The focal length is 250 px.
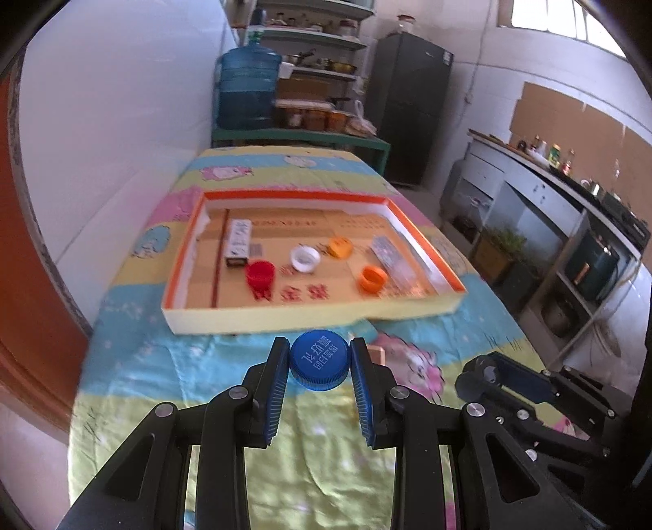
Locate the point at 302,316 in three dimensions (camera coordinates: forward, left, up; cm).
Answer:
(20.8, 1.5, -3.1)

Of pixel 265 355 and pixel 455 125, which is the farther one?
pixel 455 125

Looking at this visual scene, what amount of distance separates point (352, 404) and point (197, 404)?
0.118 meters

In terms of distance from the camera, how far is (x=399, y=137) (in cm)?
189.1

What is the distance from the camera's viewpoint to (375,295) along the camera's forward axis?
0.885 ft

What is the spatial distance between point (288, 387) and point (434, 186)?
8.283ft

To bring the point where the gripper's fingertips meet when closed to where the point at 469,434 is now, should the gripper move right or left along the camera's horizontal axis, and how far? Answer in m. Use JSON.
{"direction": "right", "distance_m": 0.045}

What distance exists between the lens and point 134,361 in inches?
6.41

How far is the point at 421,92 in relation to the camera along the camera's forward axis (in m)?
1.605

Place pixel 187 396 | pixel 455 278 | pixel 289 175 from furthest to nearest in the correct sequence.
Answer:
pixel 289 175 > pixel 455 278 > pixel 187 396

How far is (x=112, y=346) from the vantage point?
165mm

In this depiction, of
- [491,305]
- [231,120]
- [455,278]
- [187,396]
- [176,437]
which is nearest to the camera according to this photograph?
[176,437]

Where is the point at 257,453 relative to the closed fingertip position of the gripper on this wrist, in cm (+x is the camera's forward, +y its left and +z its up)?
(0.7, 4.3, -8.3)

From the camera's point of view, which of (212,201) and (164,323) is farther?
(212,201)

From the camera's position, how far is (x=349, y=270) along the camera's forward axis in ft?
0.953

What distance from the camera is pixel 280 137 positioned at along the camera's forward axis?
0.945m

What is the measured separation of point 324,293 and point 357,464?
166 mm

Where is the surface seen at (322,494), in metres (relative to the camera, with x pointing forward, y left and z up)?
(0.121, -0.001, -0.142)

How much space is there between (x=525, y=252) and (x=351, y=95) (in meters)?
1.875

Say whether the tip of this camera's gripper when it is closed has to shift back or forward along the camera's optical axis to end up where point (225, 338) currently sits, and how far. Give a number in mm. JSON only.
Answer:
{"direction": "forward", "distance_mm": 71}

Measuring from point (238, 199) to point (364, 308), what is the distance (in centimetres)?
25.7

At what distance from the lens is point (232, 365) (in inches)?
7.21

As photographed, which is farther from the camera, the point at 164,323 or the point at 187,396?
the point at 164,323

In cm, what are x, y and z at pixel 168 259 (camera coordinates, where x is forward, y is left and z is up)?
(26.0, 18.1, 2.4)

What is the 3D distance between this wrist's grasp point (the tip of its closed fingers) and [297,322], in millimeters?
83

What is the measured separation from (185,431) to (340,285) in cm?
22.3

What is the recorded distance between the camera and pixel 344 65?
59.90 inches
